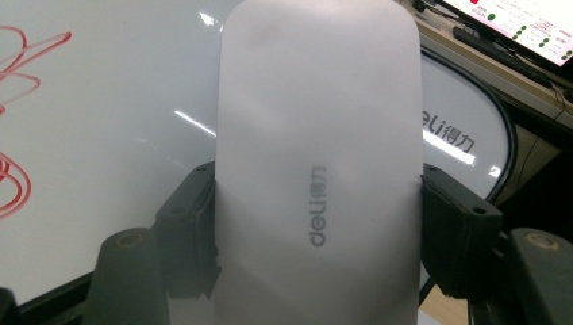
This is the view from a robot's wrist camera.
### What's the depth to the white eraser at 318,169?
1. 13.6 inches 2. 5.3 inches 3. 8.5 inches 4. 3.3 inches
4

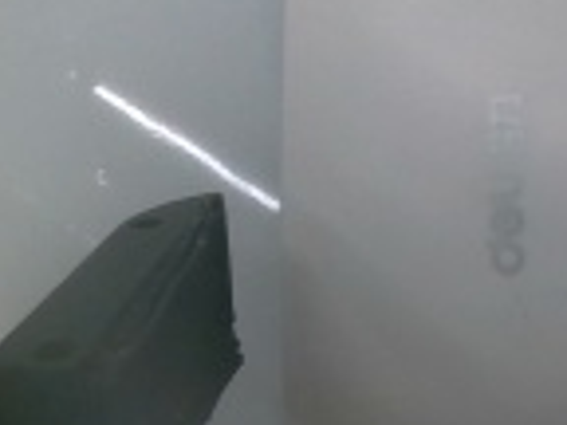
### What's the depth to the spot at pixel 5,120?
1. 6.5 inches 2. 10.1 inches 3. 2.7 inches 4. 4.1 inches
1

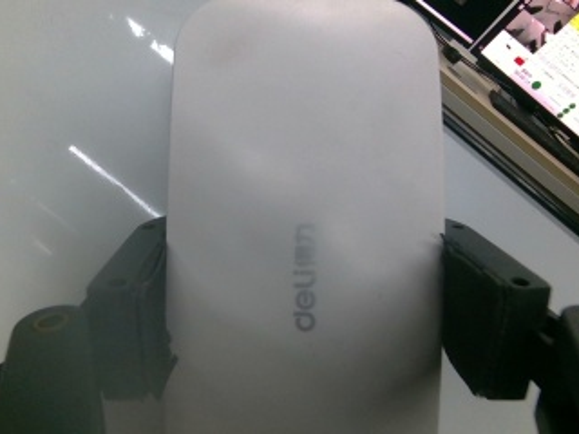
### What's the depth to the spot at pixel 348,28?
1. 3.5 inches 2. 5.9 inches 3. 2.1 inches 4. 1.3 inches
1

